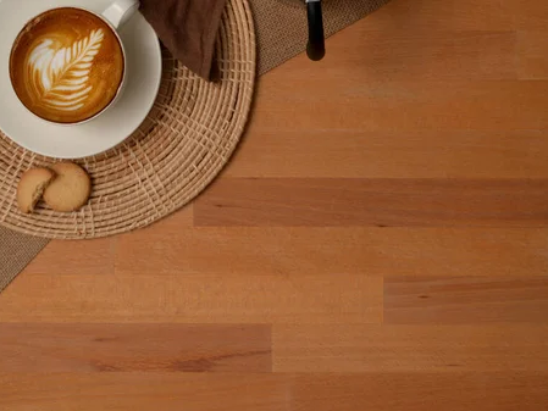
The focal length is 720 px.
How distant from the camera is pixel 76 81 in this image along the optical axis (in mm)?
751

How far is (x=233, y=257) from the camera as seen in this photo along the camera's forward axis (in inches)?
34.5

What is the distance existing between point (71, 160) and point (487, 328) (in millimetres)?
541

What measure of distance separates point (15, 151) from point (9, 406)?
0.31m

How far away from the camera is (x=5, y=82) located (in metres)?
0.78

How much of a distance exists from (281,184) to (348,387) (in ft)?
0.86

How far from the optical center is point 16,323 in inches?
34.5

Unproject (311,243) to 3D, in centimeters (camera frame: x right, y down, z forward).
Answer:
(5, 5, 88)

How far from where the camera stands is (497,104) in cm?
88

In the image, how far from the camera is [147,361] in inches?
34.8

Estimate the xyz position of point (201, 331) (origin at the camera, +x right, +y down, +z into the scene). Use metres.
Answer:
(-0.09, 0.15, 0.88)

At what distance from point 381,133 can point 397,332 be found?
0.24 m

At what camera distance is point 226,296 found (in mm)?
880

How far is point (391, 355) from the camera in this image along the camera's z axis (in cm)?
89

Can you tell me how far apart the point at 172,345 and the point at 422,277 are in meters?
0.32

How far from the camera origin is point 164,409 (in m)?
0.89

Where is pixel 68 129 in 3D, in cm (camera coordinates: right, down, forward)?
(-22, -8, 79)

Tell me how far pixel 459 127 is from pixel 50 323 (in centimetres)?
55
